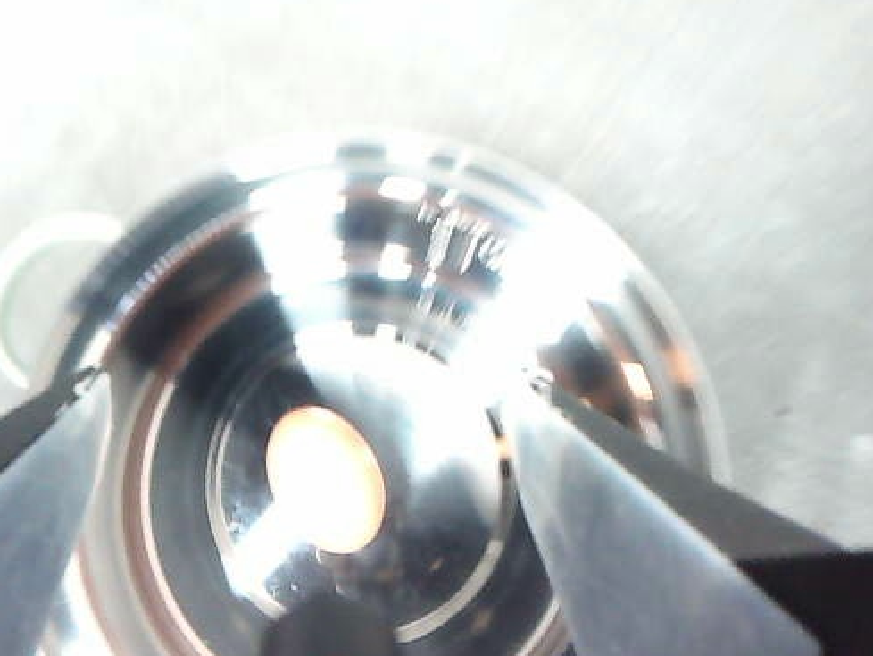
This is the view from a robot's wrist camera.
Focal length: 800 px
<question>How do I get my jaws over to the open pot at (397, 395)? Need all three directions. Measure in centimetres. Roughly is fine.</question>
<answer>4 cm to the right, 13 cm down, 20 cm forward.</answer>
<question>How do I get my jaws over to the egg at (325, 476)? Need all three directions. Measure in centimetres. Roughly is fine.</question>
<answer>0 cm to the right, 16 cm down, 18 cm forward.</answer>
